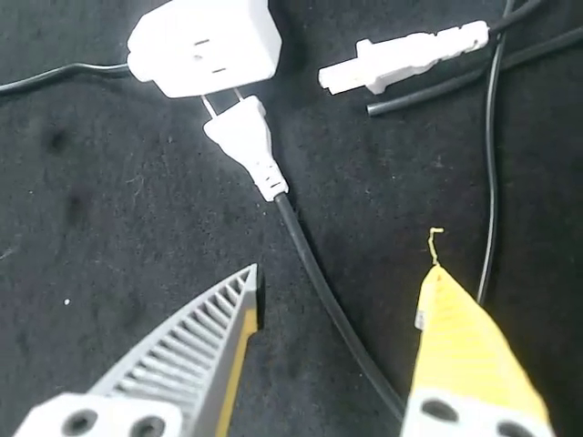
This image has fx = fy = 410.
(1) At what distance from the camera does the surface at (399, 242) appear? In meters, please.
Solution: Roughly 0.143 meters.
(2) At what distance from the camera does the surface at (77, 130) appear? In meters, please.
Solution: Roughly 0.198 meters.
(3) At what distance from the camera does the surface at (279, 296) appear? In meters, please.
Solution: Roughly 0.153 meters.
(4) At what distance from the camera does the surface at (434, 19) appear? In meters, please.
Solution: Roughly 0.156 meters.
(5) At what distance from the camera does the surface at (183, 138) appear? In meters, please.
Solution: Roughly 0.179 meters.
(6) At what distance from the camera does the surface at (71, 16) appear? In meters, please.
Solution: Roughly 0.215 meters.
